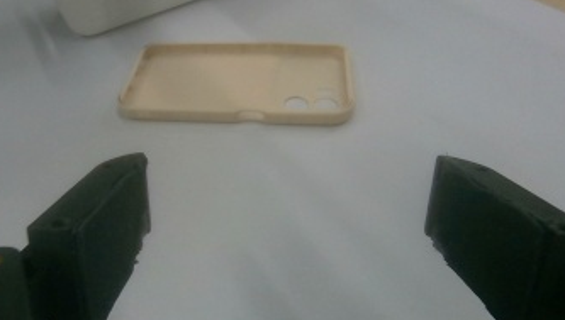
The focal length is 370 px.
Seen from the camera, pixel (x=374, y=259) lies at a depth of 20 cm.
The depth of pixel (x=287, y=104) is 27 cm.
In terms of distance to the camera, between pixel (x=467, y=33) and pixel (x=375, y=175) the larger belongs to pixel (x=467, y=33).
Checking pixel (x=11, y=139) against pixel (x=162, y=209), the farther from the camera turns out to be pixel (x=11, y=139).
Measured from the camera, pixel (x=170, y=110) is 25 cm away.
The distance of pixel (x=162, y=209) from pixel (x=287, y=104) is about 12 cm.
